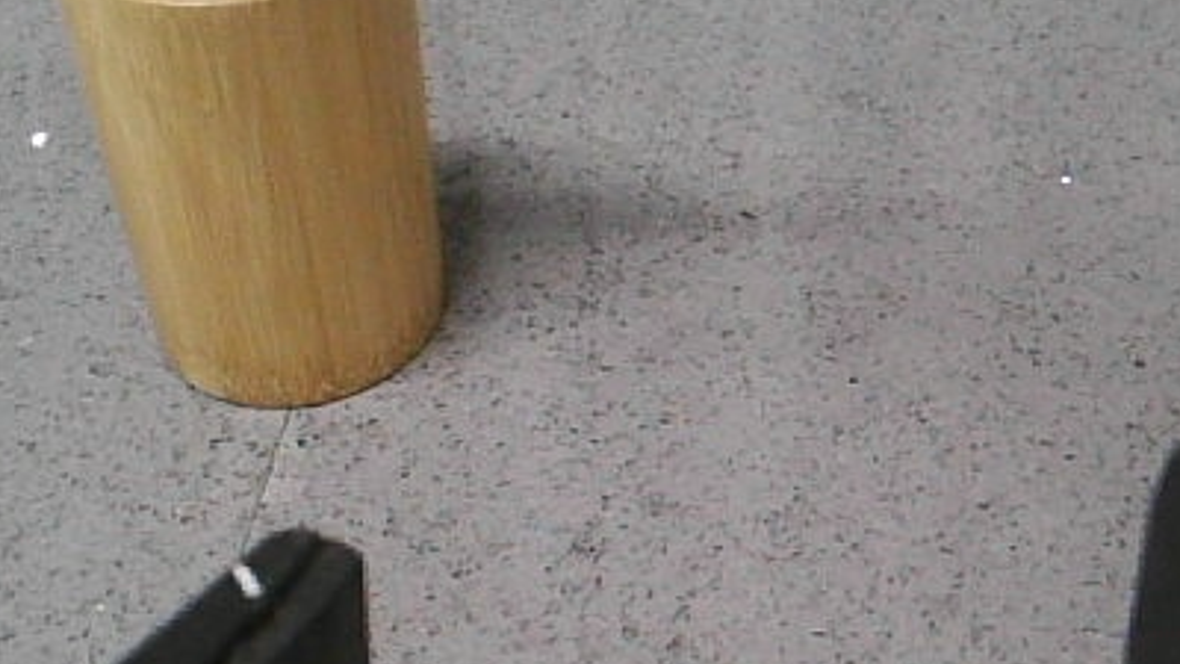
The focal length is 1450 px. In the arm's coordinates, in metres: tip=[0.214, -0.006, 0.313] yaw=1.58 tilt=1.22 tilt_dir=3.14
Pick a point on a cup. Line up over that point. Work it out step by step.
Cup: at (255, 75)
Spot straight below the gripper: below the picture
Gap right in the picture: about -0.105 m
Gap up in the picture: about 0.201 m
Picture right, in the arm's axes = (cos(yaw), sin(yaw)) = (cos(1.58), sin(1.58)) = (-0.009, 1.000)
Picture up, in the arm's axes = (-sin(yaw), cos(yaw)) = (-1.000, -0.009)
Move = gap right * picture right + gap up * picture up = -0.105 * (-0.009, 1.000) + 0.201 * (-1.000, -0.009) = (-0.200, -0.107) m
Goal = tip + move = (0.214, -0.006) + (-0.200, -0.107) = (0.014, -0.113) m
Distance to move = sqrt((-0.200)^2 + (-0.107)^2) = 0.227 m
Already lined up (within 0.02 m)? 0.227 >= 0.02, so no
